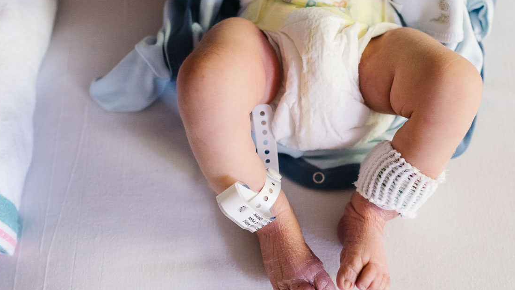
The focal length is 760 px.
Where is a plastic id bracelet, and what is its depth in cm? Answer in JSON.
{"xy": [244, 195], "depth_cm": 41.7}
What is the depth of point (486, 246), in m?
0.46
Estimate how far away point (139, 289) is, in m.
0.44
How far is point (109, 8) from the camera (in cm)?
52.8
